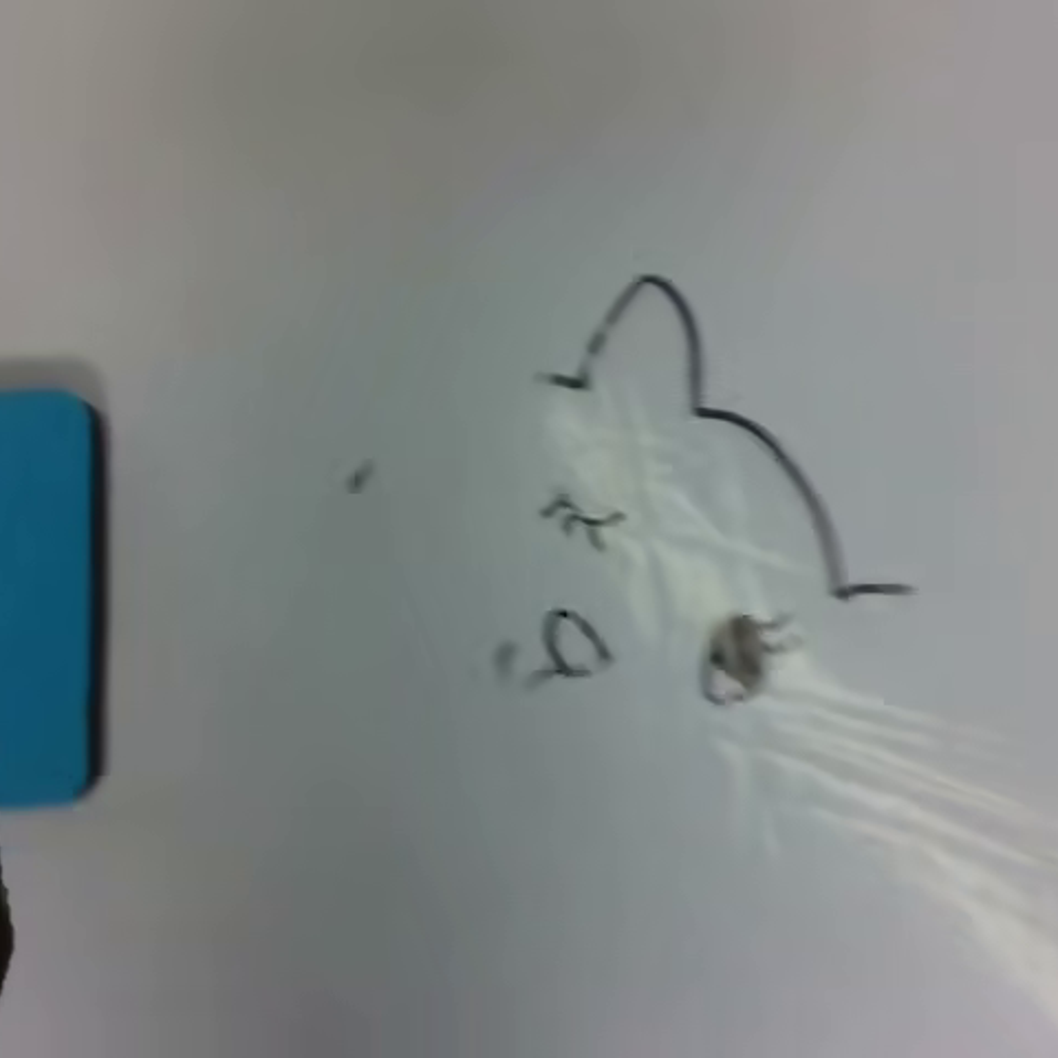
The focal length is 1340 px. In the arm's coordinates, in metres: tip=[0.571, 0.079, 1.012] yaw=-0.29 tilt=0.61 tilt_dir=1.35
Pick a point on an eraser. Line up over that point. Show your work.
Eraser: pixel (1, 591)
Going straight down, the gripper lands at: (552, 834)
Error right in the picture: about -0.139 m
Error up in the picture: about 0.060 m
Picture right, in the arm's axes = (cos(yaw), sin(yaw)) = (cos(-0.29), sin(-0.29)) = (0.958, -0.286)
Picture up, in the arm's axes = (-sin(yaw), cos(yaw)) = (0.286, 0.958)
Move = error right * picture right + error up * picture up = -0.139 * (0.958, -0.286) + 0.060 * (0.286, 0.958) = (-0.116, 0.097) m
Goal = tip + move = (0.571, 0.079) + (-0.116, 0.097) = (0.455, 0.176) m
Length of the move = sqrt((-0.116)^2 + 0.097^2) = 0.151 m
Lined up to begin with (within 0.02 m)? 0.151 >= 0.02, so no
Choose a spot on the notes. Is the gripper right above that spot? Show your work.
Notes: pixel (591, 523)
Going straight down, the gripper lands at: (552, 834)
Error right in the picture: about 0.010 m
Error up in the picture: about 0.078 m
Picture right, in the arm's axes = (cos(yaw), sin(yaw)) = (cos(-0.29), sin(-0.29)) = (0.958, -0.286)
Picture up, in the arm's axes = (-sin(yaw), cos(yaw)) = (0.286, 0.958)
Move = error right * picture right + error up * picture up = 0.010 * (0.958, -0.286) + 0.078 * (0.286, 0.958) = (0.032, 0.072) m
Goal = tip + move = (0.571, 0.079) + (0.032, 0.072) = (0.603, 0.151) m
Length of the move = sqrt(0.032^2 + 0.072^2) = 0.079 m
Lined up (within 0.02 m)? 0.079 >= 0.02, so no
